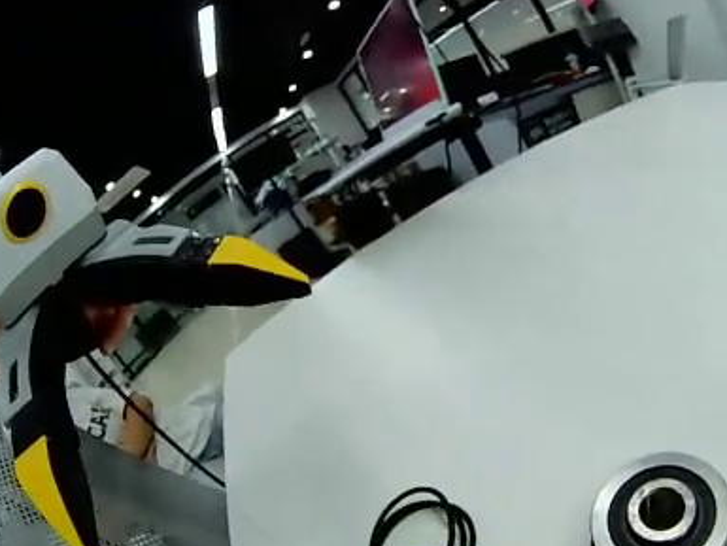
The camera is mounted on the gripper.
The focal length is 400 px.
| the surface at [233, 509] distance from lens | 20.6 cm |
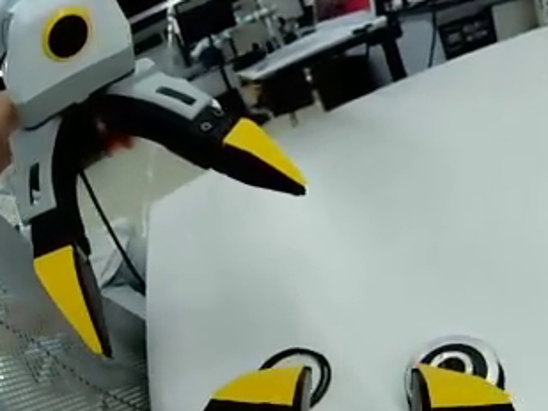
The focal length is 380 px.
| the surface at [486, 399] distance from lens | 7.5 cm |
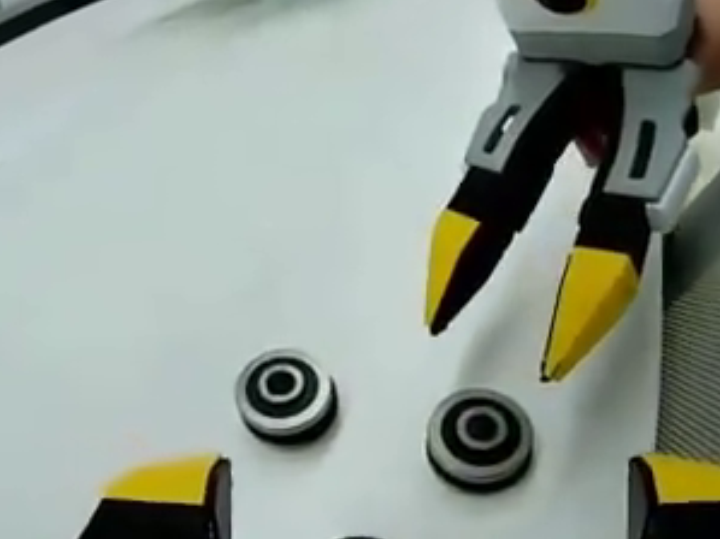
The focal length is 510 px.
| the surface at [490, 90] distance from lens | 46.1 cm |
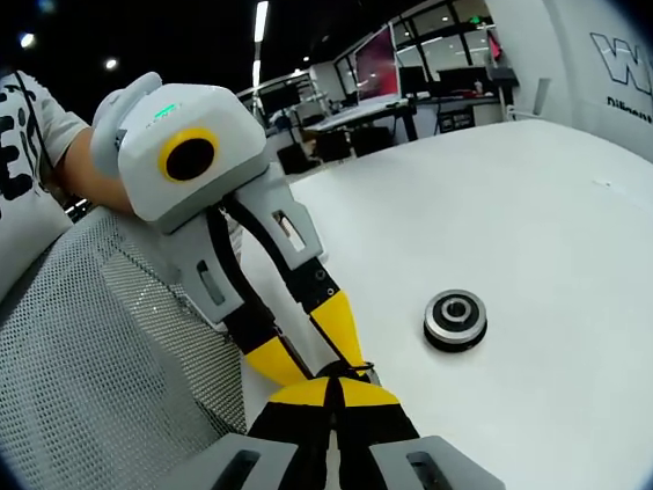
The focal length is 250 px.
| the surface at [200, 198] distance from lens | 11.2 cm |
